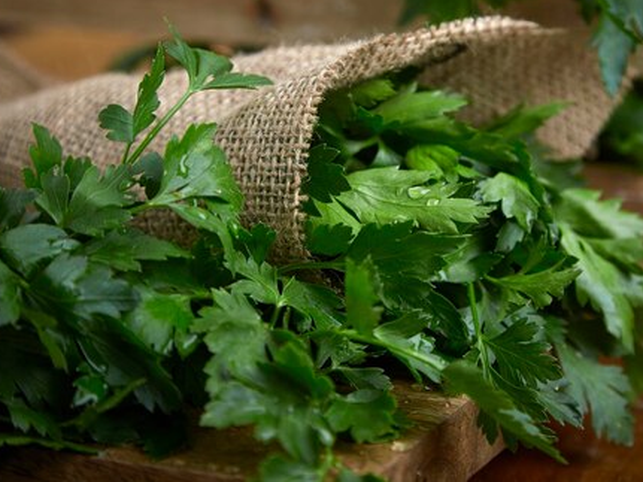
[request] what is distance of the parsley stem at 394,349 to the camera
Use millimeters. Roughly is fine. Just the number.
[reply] 929
